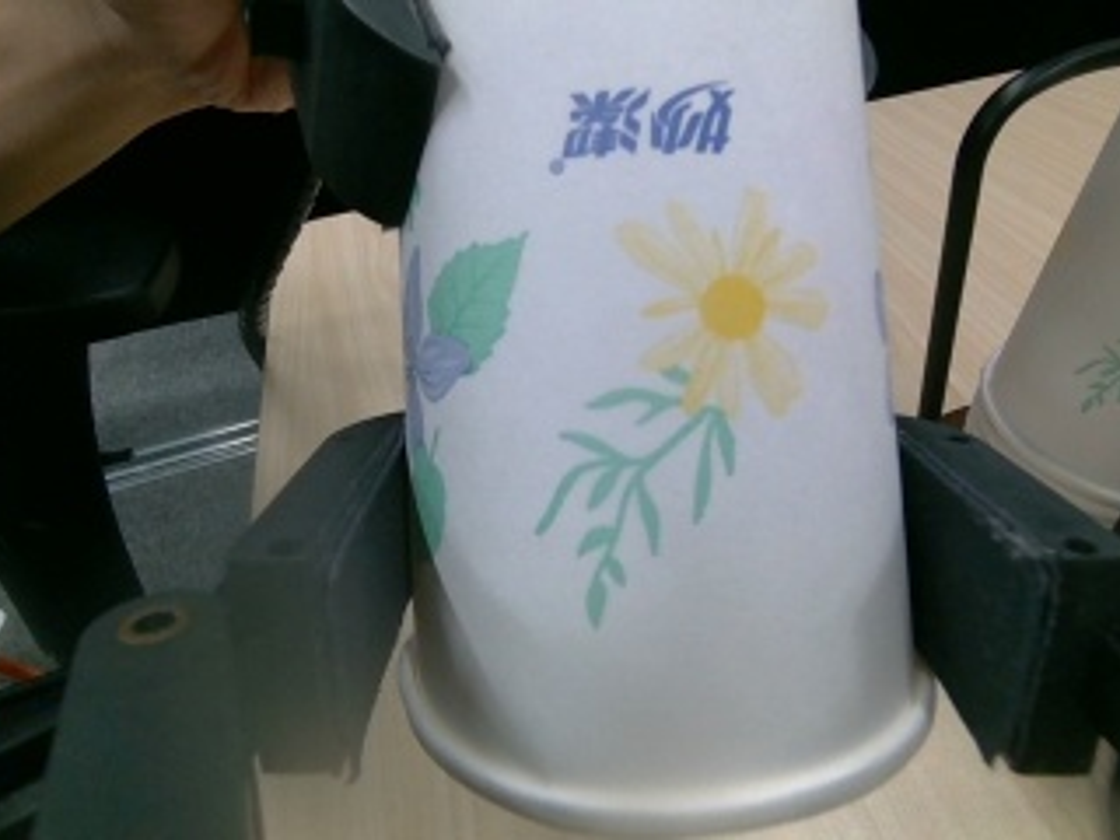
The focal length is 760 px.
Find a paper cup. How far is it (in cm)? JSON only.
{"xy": [666, 684], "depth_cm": 6.9}
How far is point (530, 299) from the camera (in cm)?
6.7
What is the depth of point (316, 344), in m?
0.345
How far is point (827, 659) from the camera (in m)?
0.072
